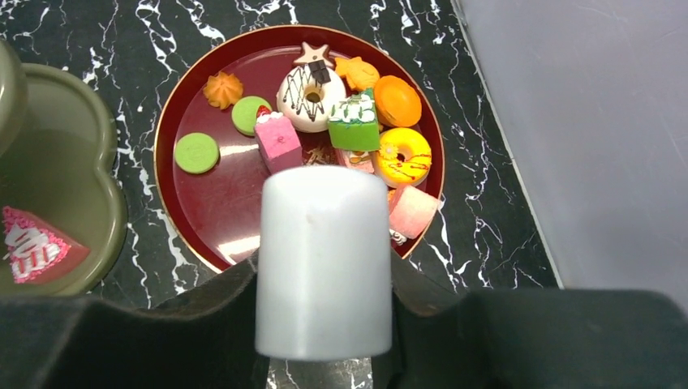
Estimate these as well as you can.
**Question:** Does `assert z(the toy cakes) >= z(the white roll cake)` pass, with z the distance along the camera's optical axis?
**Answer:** yes

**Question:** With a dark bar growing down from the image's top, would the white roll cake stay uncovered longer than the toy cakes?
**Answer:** yes

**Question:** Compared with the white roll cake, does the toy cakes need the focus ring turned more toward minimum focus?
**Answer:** no

